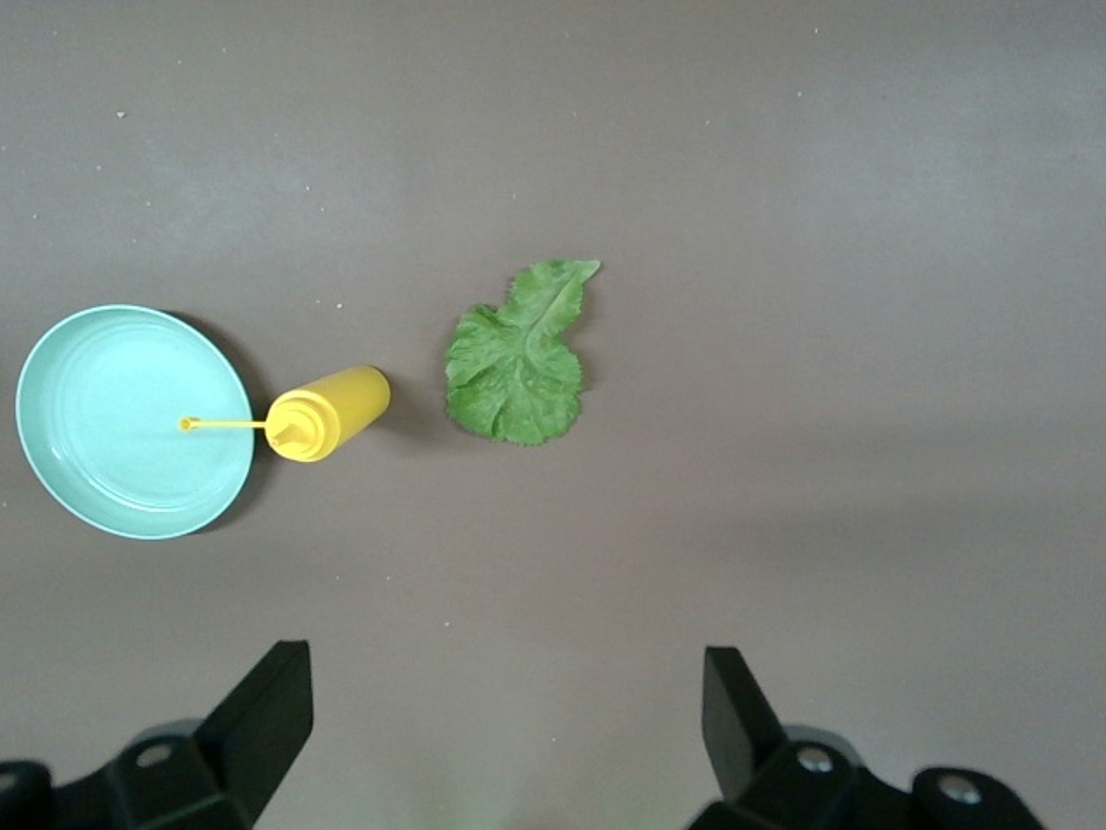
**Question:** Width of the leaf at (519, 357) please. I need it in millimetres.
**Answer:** Looks like 100 millimetres.

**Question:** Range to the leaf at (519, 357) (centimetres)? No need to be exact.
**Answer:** About 54 centimetres from the camera.

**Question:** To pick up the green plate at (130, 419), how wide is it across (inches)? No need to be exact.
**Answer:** Just about 8 inches.

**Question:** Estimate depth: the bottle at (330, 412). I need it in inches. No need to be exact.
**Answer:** It's roughly 17 inches from the lens.

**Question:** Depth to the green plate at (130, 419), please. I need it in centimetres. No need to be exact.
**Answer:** The camera is 57 centimetres from the green plate at (130, 419).

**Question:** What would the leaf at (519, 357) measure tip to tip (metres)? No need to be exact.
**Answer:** Approximately 0.15 metres.

